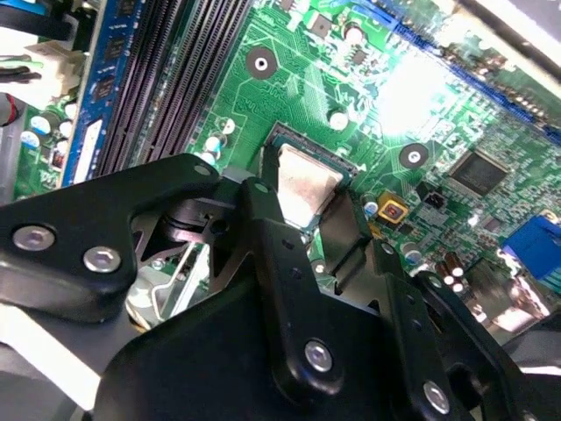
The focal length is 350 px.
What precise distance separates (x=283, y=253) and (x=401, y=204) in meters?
0.090

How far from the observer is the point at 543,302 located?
0.154 m

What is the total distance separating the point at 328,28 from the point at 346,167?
56mm

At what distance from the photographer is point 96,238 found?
0.068 meters

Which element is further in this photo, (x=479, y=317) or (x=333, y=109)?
(x=479, y=317)

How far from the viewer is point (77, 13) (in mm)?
114

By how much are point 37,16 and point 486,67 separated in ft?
0.413

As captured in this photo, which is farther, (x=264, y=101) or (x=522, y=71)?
(x=264, y=101)

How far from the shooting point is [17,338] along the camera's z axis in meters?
0.061

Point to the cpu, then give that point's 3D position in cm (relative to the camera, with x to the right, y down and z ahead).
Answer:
(307,180), at (1.2, -1.2, 15.4)

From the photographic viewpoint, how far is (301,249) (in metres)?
0.090

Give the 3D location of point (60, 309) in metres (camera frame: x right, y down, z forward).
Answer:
(-0.039, 0.018, 0.061)

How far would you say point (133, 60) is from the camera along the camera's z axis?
13.1 cm

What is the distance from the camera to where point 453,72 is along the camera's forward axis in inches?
5.16

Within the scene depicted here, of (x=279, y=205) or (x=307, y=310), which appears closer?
(x=307, y=310)

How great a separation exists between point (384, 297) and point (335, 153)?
7.5cm

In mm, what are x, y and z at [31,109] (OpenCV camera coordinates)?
(-107, -43, 148)

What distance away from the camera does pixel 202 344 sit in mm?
62
